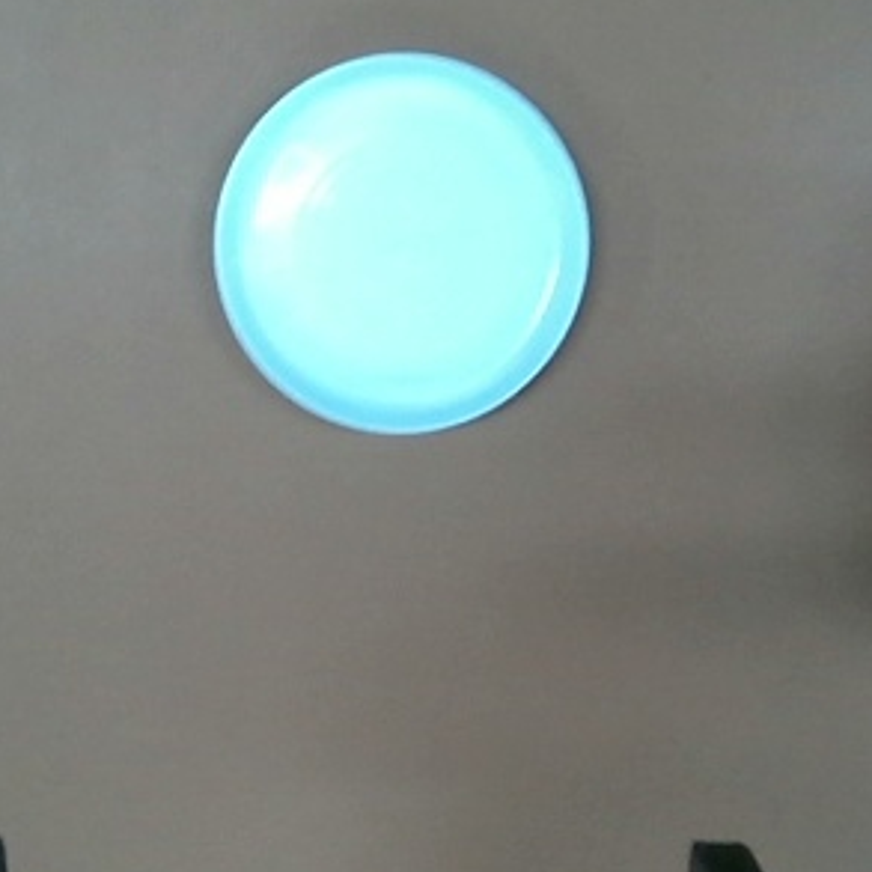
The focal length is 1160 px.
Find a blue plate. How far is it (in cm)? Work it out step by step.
Pixel: (400, 242)
Edges: (401, 55), (401, 433)
Apparent size = 433 - 55 = 378 px
Physical size ≈ 18.6 cm
Depth = focal length · physical size / apparent size = 1160 · 18.6 / 378 = 57.1 cm
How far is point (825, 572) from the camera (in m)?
0.62
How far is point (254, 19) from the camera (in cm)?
57.3
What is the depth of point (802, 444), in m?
0.61
